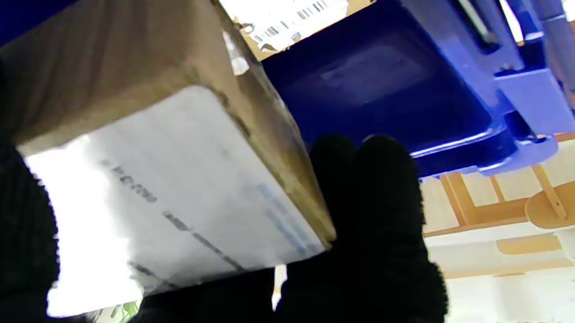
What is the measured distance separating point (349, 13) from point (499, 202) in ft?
1.44

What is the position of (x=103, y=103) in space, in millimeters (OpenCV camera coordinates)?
(-33, -10, 65)

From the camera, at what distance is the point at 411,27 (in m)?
0.26

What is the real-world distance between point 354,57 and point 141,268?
21.6 cm

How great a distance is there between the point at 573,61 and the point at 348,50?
5.26 inches

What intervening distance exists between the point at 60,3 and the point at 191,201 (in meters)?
0.18

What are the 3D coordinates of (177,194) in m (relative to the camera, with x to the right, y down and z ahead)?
(-0.025, 0.007, 0.085)

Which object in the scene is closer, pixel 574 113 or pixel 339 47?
pixel 574 113

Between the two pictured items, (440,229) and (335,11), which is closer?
(335,11)

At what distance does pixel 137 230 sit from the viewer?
92 millimetres

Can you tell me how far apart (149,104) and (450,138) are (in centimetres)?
19.9

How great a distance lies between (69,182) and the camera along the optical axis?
0.248 feet

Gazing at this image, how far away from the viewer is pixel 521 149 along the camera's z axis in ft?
0.66

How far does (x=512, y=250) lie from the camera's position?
0.55 m

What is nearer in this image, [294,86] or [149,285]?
[149,285]

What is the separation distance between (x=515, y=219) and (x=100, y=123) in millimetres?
601

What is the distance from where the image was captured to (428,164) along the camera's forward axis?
0.24m

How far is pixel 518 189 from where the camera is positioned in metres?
0.58

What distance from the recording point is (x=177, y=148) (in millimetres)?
74

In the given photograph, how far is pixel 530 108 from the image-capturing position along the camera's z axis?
0.16m

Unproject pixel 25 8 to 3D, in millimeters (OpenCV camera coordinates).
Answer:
(-136, -80, 179)

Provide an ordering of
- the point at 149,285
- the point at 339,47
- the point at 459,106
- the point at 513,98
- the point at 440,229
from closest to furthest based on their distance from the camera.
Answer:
the point at 149,285
the point at 513,98
the point at 459,106
the point at 339,47
the point at 440,229

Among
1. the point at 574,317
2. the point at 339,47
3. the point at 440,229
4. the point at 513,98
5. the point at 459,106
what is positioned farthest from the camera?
the point at 440,229
